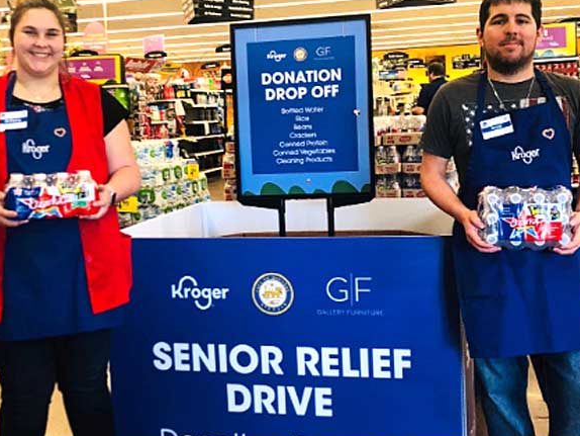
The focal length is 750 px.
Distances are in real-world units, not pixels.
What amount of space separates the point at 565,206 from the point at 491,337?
43 cm

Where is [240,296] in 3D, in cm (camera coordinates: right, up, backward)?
(-15, -25, -237)

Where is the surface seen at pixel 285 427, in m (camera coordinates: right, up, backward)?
(-0.01, -0.67, -2.41)

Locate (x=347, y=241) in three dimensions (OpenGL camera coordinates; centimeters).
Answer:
(17, -7, -229)

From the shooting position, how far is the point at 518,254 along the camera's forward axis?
2.14 m

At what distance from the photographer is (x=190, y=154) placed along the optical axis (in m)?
15.2

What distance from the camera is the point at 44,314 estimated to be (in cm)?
205

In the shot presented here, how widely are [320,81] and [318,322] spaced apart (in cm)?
84

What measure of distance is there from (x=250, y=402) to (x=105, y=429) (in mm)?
455

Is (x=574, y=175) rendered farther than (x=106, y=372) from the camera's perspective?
Yes

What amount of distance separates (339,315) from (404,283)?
222mm

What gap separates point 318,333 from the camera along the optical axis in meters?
2.34

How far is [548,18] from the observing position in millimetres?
20633

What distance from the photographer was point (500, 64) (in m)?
2.14

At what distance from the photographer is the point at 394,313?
2.30 m

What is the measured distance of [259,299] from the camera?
2.37 meters

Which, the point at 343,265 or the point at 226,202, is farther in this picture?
the point at 226,202

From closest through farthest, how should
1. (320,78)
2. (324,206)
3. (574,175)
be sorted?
1. (320,78)
2. (324,206)
3. (574,175)

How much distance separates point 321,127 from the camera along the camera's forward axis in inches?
104

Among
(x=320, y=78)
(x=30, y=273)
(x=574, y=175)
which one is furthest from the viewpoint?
(x=574, y=175)

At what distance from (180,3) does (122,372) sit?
14.6m

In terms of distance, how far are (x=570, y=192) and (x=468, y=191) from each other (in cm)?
28

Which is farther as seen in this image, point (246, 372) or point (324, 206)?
point (324, 206)
